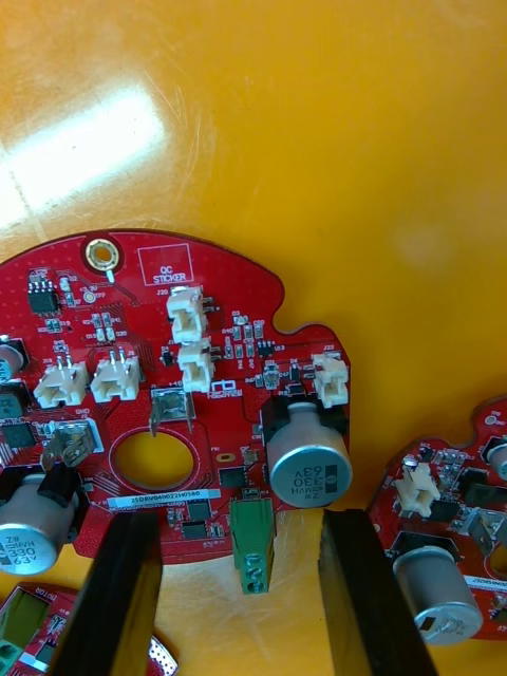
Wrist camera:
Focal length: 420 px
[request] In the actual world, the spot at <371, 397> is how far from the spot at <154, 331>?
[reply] Just about 5.5 cm.
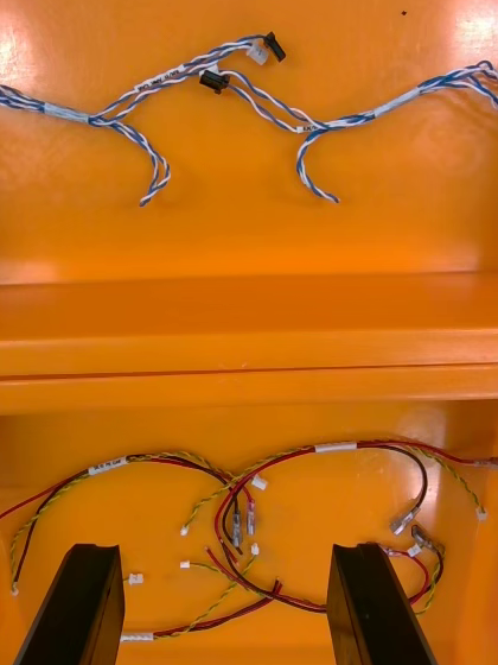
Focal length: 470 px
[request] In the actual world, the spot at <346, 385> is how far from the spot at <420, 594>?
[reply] Just about 21.2 cm.
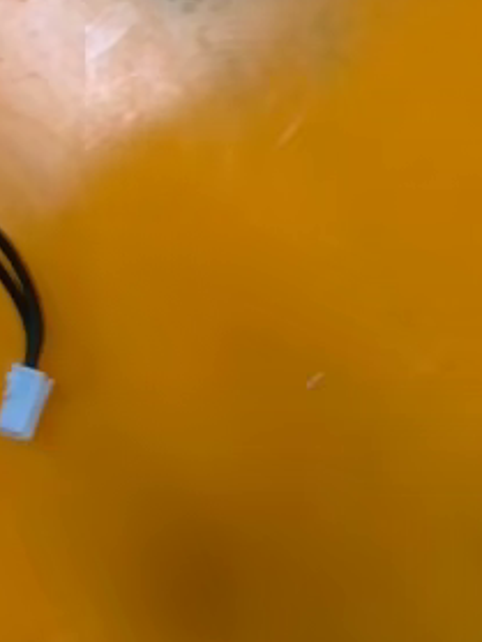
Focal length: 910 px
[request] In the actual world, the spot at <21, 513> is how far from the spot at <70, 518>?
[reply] Just about 0.7 cm.
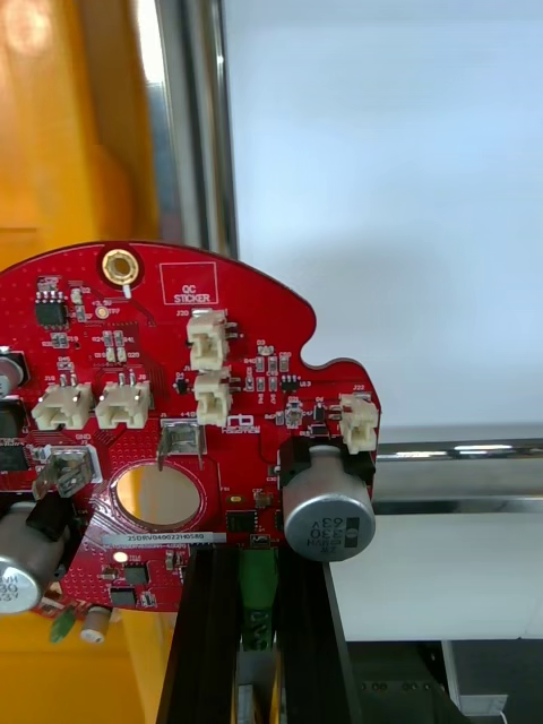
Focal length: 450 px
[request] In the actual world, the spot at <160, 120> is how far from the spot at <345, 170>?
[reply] Just about 7.5 cm.
